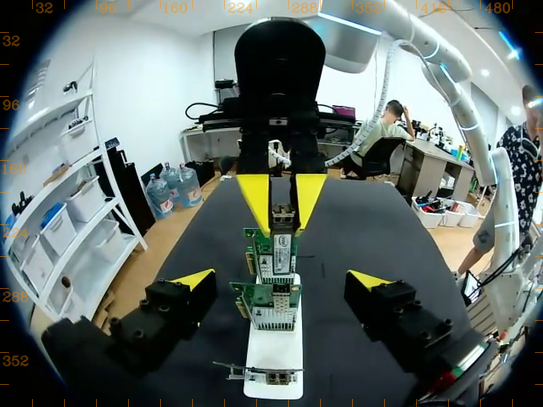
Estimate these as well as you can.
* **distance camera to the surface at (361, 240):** 390 millimeters
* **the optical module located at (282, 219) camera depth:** 135 millimeters
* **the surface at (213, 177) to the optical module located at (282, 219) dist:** 2668 millimeters
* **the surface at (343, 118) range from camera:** 163 millimeters
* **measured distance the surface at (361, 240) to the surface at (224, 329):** 346 millimeters
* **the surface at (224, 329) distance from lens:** 226 millimeters
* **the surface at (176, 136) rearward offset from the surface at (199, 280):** 2125 millimeters
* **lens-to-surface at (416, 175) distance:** 1457 millimeters
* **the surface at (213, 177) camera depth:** 2559 millimeters
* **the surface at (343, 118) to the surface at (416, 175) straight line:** 1905 millimeters
